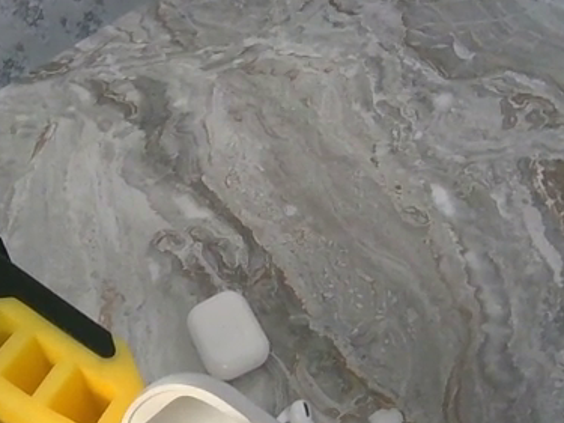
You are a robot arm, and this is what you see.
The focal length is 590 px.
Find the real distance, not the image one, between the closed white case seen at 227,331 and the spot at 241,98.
25.7 cm
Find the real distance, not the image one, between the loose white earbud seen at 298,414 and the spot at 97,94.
39.7 cm
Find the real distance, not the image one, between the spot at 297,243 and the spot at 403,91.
18.8 cm
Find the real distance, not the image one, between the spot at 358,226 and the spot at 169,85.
25.8 cm
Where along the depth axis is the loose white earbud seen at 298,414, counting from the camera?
34.7 cm
